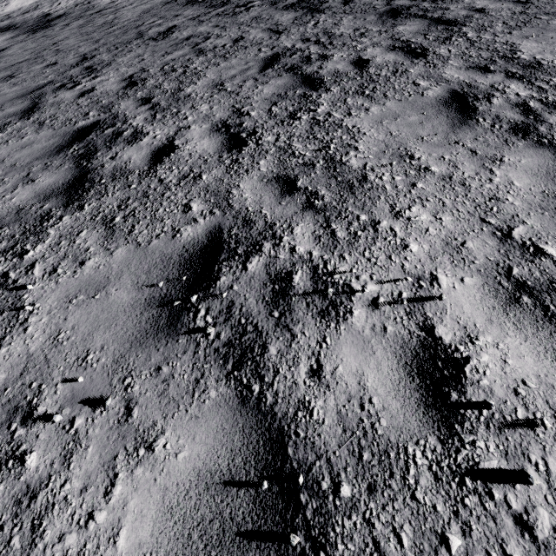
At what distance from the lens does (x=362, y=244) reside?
2449mm

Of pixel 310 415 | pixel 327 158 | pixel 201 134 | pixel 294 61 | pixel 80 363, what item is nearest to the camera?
pixel 310 415

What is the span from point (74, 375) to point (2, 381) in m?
0.54

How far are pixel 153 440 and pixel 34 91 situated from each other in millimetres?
9015

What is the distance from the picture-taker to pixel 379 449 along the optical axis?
5.05ft

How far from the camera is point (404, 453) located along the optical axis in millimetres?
1518

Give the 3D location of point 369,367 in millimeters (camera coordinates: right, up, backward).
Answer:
(596, -585, -1809)

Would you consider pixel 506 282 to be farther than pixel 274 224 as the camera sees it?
No

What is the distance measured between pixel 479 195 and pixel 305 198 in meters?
1.69

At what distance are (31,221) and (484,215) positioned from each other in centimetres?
478

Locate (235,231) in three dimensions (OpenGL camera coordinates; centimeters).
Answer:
(-41, 45, -271)

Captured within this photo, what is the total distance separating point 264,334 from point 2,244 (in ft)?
10.3

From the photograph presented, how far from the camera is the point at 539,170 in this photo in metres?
2.85

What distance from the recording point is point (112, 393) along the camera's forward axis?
1859mm

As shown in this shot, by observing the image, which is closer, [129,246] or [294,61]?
[129,246]

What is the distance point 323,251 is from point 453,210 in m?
1.32

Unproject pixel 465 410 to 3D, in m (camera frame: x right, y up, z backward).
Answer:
(1.09, -0.77, -1.62)

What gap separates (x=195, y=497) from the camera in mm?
1486

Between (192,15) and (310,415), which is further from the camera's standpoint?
(192,15)

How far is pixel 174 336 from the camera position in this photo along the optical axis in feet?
6.81

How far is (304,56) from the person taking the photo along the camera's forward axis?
5875 mm

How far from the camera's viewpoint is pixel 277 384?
1799 millimetres

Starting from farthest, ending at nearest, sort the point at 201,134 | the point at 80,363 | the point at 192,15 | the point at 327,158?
the point at 192,15
the point at 201,134
the point at 327,158
the point at 80,363
